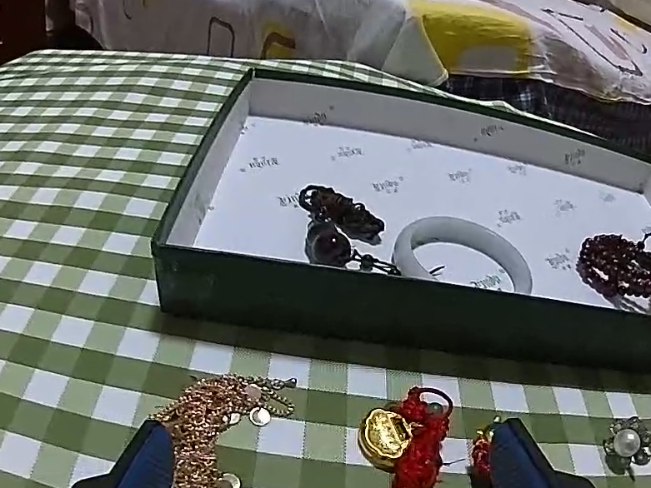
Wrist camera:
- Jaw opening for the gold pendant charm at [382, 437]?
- 1.7 cm
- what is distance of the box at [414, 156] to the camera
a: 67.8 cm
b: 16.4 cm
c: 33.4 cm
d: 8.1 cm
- c
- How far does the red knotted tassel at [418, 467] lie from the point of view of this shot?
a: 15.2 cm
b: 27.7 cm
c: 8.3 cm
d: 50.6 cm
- a
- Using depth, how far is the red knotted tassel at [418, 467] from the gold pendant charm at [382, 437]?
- 1.7 cm
